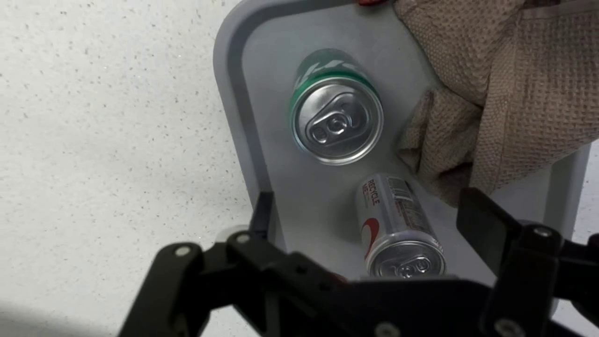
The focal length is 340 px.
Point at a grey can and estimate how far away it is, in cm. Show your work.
Pixel: (335, 102)
Endpoints: (290, 106), (381, 106)
Size in the image = 381 - 290 = 91 px
True size ~ 5.2 cm
Depth = focal length * true size / size in the image = 340 * 5.2 / 91 = 19.4 cm
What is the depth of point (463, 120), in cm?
28.1
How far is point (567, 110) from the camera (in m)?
0.23
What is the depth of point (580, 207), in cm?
34.4
